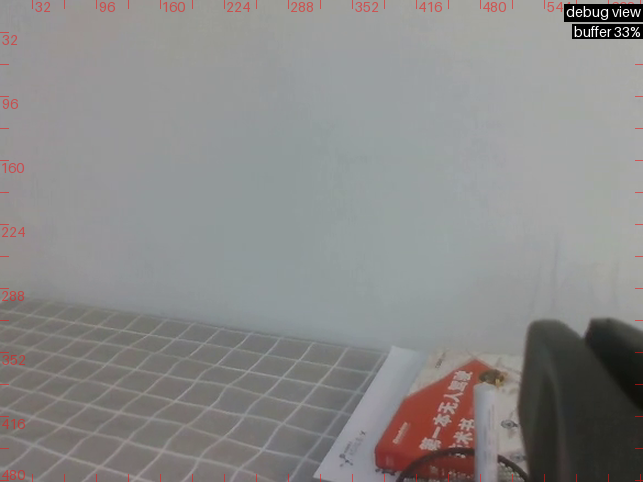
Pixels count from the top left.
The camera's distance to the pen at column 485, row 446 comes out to 442 millimeters.
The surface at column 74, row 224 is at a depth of 1010 millimeters.
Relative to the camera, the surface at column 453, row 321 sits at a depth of 752 millimeters.
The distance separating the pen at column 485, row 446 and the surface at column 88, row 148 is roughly 704 millimeters.
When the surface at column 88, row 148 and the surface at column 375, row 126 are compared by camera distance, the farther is the surface at column 88, row 148.
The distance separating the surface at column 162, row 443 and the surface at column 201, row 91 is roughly 406 millimeters.
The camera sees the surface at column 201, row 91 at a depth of 798 millimeters.
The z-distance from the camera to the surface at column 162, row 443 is 702 millimeters.
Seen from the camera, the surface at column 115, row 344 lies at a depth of 943 millimeters.
